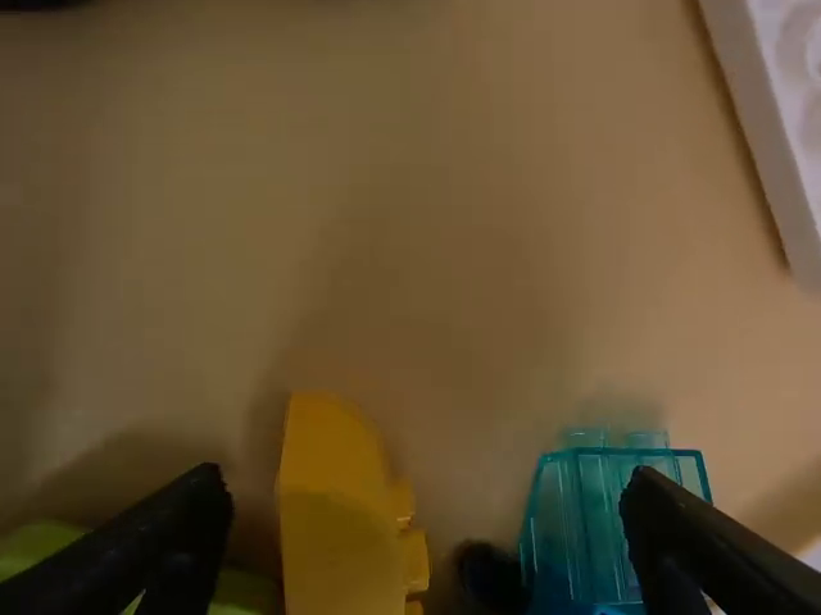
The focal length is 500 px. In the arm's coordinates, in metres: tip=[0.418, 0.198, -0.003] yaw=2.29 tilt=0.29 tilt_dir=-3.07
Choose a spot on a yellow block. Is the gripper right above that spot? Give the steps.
Yellow block: at (336, 519)
Where the gripper would land: (410, 450)
Gap right in the image: about -0.015 m
Gap up in the image: about 0.007 m, after correcting for the viewing angle (in raw pixels, the point is below the landing spot)
Image right, in the arm's axes = (cos(yaw), sin(yaw)) = (cos(2.29), sin(2.29)) = (-0.659, 0.752)
Image up, in the arm's axes = (-sin(yaw), cos(yaw)) = (-0.752, -0.659)
Move = gap right * image right + gap up * image up = -0.015 * (-0.659, 0.752) + 0.007 * (-0.752, -0.659) = (0.005, -0.016) m
New position = tip + move = (0.418, 0.198) + (0.005, -0.016) = (0.423, 0.182) m
Distance to move = sqrt(0.005^2 + (-0.016)^2) = 0.017 m
Lined up (within 0.02 m)? 0.017 < 0.02, so yes
